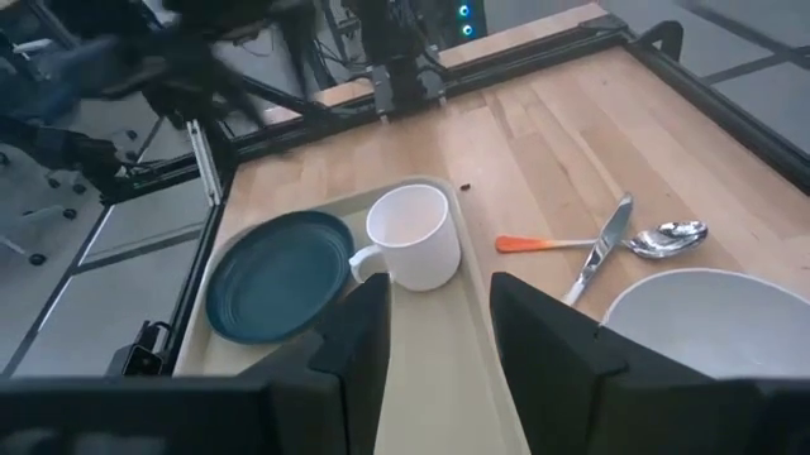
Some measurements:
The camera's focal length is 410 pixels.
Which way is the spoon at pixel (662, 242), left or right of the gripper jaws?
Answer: Right.
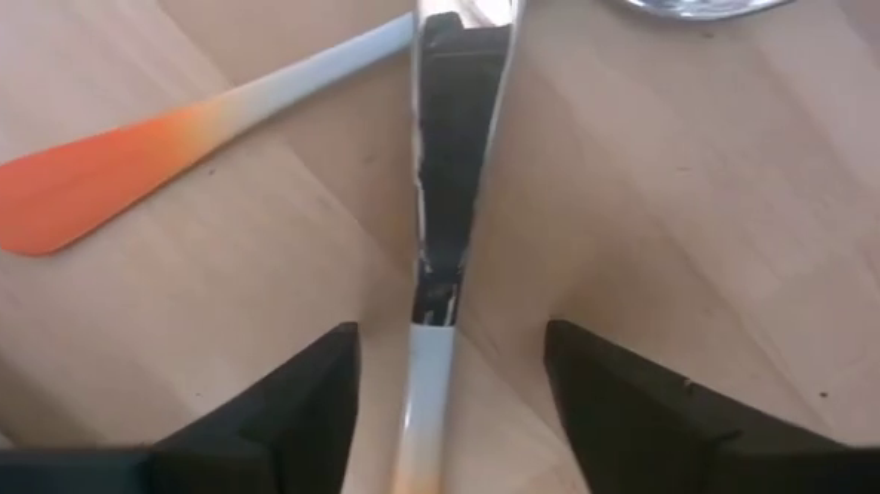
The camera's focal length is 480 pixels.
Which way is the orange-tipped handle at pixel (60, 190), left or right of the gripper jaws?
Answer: Left.
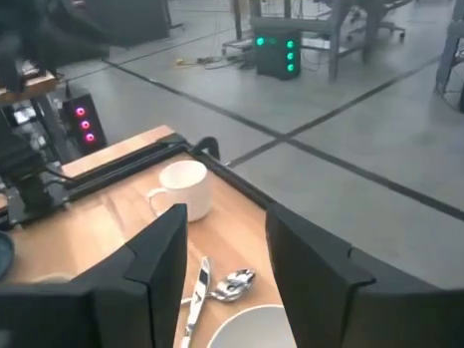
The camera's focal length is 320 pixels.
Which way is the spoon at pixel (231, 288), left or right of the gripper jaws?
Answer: Right.
